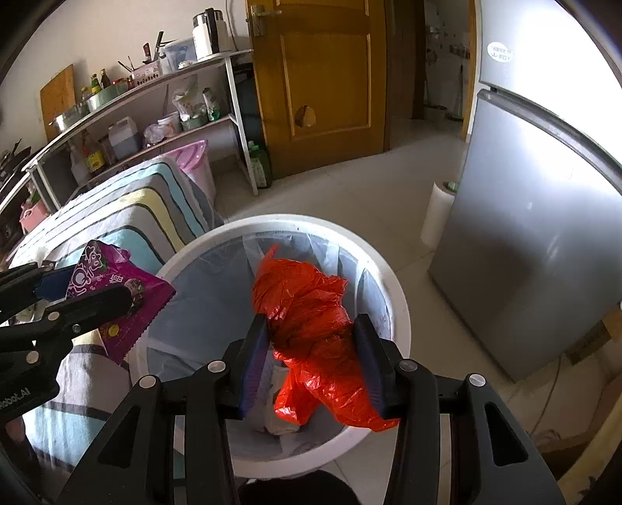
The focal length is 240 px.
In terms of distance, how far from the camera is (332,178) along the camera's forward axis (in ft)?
4.008

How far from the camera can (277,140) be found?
1.101 m

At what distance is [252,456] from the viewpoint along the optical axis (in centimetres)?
11.9

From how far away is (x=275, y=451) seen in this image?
5.19 inches

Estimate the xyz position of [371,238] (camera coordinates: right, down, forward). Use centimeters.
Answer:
(23.9, -8.7, 89.7)

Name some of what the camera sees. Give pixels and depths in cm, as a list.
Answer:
- wrapper [147,297]: 11.3 cm
- bin [396,295]: 17.6 cm
- wooden door [322,86]: 97.6 cm
- crumpled red plastic bag [306,310]: 11.1 cm

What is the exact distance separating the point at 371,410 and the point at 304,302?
5.9cm

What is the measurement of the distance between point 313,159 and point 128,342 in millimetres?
1310

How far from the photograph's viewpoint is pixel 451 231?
0.549 meters

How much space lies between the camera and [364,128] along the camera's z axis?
1.242 metres

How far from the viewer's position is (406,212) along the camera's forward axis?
997 millimetres

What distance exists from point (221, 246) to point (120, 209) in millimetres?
170

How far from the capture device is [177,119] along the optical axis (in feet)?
3.104

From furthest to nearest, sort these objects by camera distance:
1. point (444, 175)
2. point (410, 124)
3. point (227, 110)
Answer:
1. point (410, 124)
2. point (444, 175)
3. point (227, 110)

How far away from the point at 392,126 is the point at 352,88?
3.459ft

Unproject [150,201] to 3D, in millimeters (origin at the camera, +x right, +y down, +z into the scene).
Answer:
(-220, -83, 270)

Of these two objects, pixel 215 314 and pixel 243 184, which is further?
pixel 243 184

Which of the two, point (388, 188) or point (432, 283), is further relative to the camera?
point (388, 188)
